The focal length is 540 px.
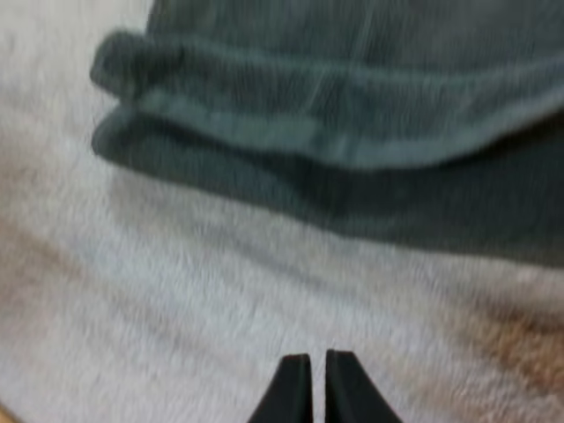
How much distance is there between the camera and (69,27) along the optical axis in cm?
38.7

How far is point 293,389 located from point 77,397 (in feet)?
0.985

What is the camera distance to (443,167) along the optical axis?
25.4 centimetres

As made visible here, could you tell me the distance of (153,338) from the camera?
0.320 m

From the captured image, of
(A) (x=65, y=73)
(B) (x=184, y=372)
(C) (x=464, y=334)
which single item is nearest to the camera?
(C) (x=464, y=334)

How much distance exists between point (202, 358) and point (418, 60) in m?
0.197

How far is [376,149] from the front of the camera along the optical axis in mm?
268

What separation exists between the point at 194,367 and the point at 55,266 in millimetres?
127

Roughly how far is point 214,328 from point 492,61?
0.199 m

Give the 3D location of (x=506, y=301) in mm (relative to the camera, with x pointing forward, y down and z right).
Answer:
(240, 36, 96)

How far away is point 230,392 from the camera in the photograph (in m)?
0.294

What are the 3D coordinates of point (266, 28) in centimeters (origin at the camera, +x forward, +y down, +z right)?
(31.1, -11.0, -1.3)

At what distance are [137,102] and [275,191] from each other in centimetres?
11.2

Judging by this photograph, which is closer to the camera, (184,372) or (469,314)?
(469,314)

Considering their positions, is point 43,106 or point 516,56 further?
point 43,106

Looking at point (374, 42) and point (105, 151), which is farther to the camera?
point (105, 151)

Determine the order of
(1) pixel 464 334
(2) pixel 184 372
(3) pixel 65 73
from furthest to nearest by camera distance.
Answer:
(3) pixel 65 73, (2) pixel 184 372, (1) pixel 464 334

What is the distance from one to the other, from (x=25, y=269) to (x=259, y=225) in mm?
183

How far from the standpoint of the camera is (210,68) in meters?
0.316

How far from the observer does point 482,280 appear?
24.5 centimetres

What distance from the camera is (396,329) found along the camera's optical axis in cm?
25.9

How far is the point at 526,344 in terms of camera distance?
0.234 m

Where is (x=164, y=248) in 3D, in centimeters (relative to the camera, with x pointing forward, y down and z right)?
(32.5, 1.8, -7.5)
